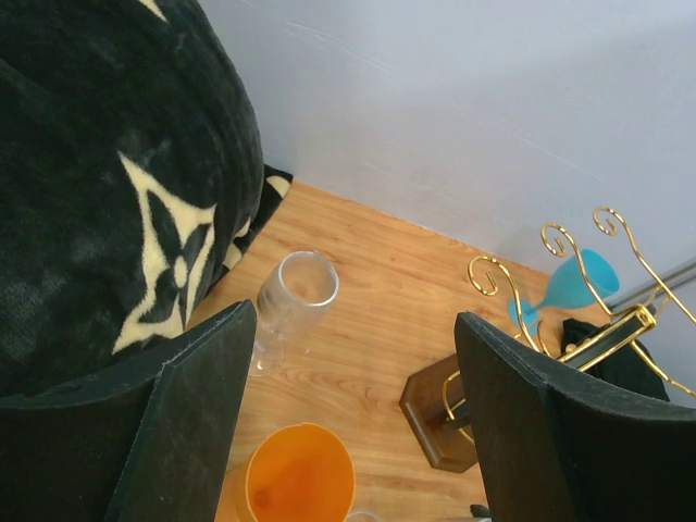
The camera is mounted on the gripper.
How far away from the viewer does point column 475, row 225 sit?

78.4 cm

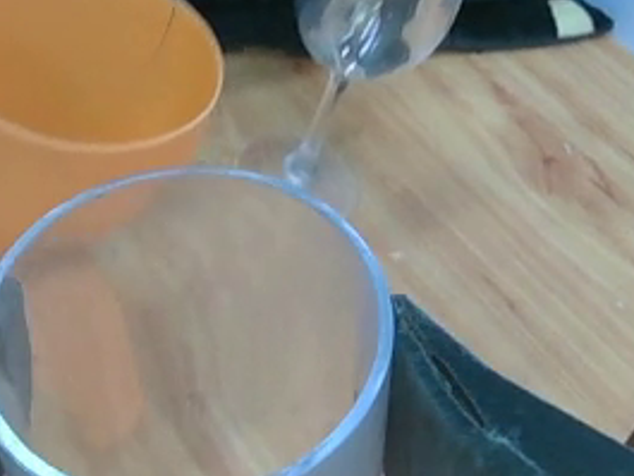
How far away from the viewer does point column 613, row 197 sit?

56.3 cm

